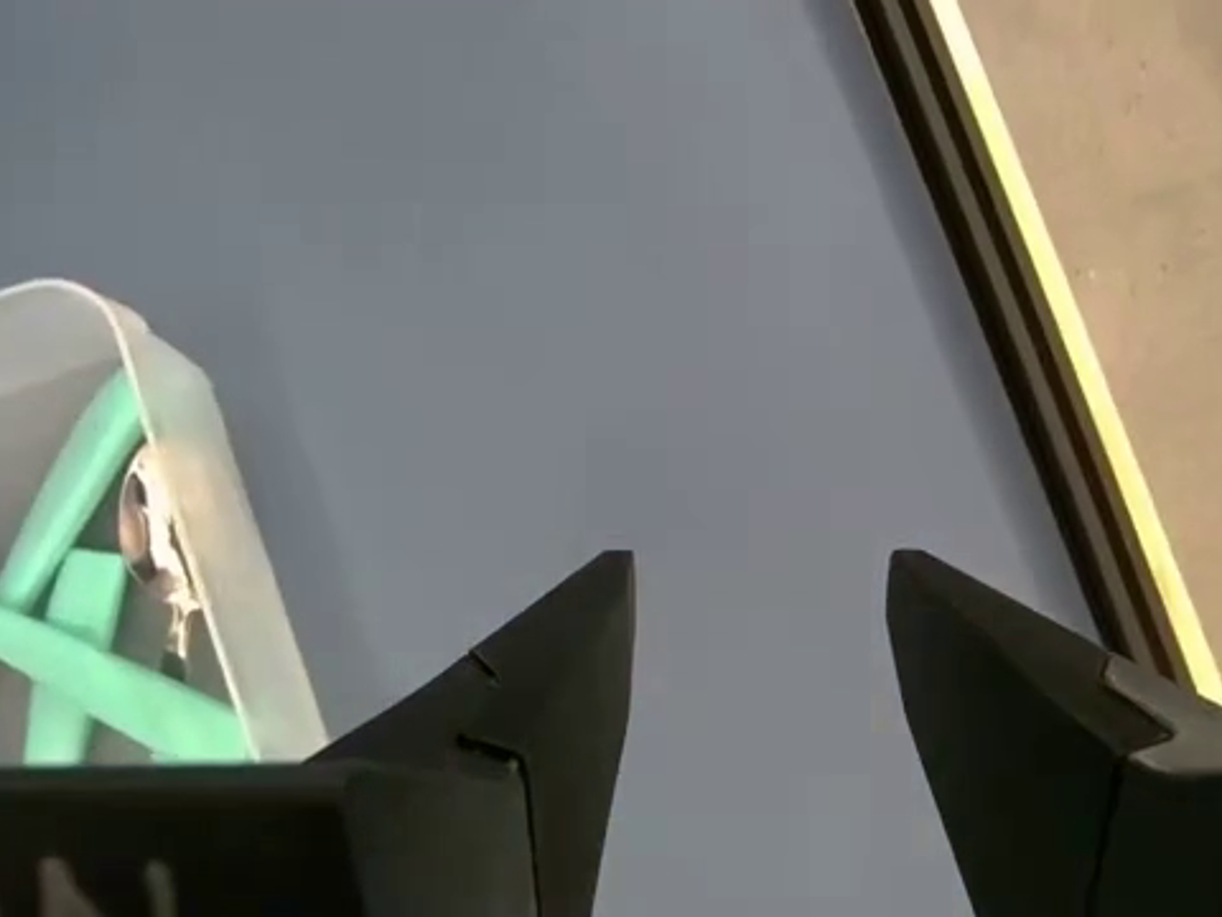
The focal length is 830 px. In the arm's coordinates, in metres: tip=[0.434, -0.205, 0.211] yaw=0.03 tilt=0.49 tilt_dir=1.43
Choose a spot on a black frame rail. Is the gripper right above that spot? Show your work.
Black frame rail: at (1011, 406)
Going straight down, the gripper lands at: (684, 576)
Offset right in the picture ~ 0.131 m
Offset up in the picture ~ 0.066 m
Picture right, in the arm's axes = (cos(yaw), sin(yaw)) = (cos(0.03), sin(0.03)) = (1.000, 0.030)
Picture up, in the arm's axes = (-sin(yaw), cos(yaw)) = (-0.030, 1.000)
Move = offset right * picture right + offset up * picture up = 0.131 * (1.000, 0.030) + 0.066 * (-0.030, 1.000) = (0.129, 0.070) m
Goal = tip + move = (0.434, -0.205) + (0.129, 0.070) = (0.563, -0.135) m
Length of the move = sqrt(0.129**2 + 0.070**2) = 0.147 m
Lined up (within 0.02 m)? 0.147 >= 0.02, so no
